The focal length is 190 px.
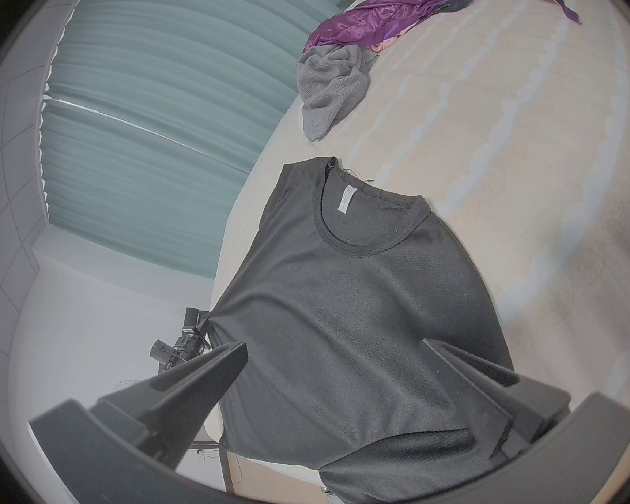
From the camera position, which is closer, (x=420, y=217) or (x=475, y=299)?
(x=475, y=299)

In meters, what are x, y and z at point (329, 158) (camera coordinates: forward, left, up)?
(0.265, -0.021, 0.140)

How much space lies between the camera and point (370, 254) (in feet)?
0.53

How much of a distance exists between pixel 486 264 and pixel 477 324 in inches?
1.40

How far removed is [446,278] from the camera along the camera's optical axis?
0.10 m

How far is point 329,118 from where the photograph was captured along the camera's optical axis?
296 millimetres

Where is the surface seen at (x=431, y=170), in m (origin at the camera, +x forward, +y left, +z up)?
(0.134, -0.097, 0.069)

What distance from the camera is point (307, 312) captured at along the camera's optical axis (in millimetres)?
209

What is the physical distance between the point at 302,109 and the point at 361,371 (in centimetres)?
45.5

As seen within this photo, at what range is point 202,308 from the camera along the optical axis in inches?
87.62

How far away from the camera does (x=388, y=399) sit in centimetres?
10.4

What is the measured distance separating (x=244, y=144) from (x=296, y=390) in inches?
66.24

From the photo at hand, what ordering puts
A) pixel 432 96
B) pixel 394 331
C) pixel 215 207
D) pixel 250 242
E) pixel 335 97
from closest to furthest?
1. pixel 394 331
2. pixel 432 96
3. pixel 335 97
4. pixel 250 242
5. pixel 215 207

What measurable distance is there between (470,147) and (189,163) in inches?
74.52

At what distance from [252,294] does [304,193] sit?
214mm

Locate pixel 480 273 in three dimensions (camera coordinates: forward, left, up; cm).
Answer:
(8.8, -9.8, -1.3)

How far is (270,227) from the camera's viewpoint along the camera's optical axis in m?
0.38

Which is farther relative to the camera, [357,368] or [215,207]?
[215,207]

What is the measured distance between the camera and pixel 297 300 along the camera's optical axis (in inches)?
9.13

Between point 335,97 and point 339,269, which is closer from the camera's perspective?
point 339,269

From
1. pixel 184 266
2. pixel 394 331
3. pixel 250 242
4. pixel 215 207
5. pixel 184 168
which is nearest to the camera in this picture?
pixel 394 331

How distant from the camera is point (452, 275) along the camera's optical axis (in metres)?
0.10

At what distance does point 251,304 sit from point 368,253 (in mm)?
283
